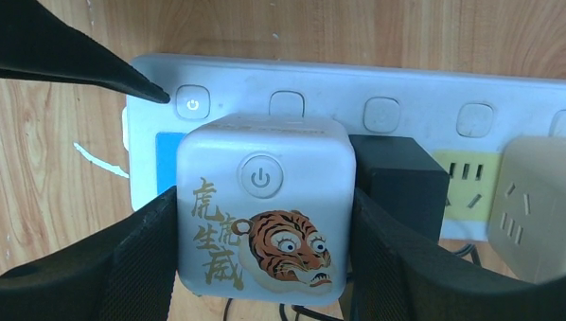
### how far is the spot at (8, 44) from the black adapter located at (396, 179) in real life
11.8 centimeters

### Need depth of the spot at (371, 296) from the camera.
10.8 centimeters

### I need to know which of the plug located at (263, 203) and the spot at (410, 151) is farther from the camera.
the spot at (410, 151)

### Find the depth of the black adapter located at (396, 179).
14.2 centimeters

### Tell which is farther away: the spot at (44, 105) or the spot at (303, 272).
the spot at (44, 105)

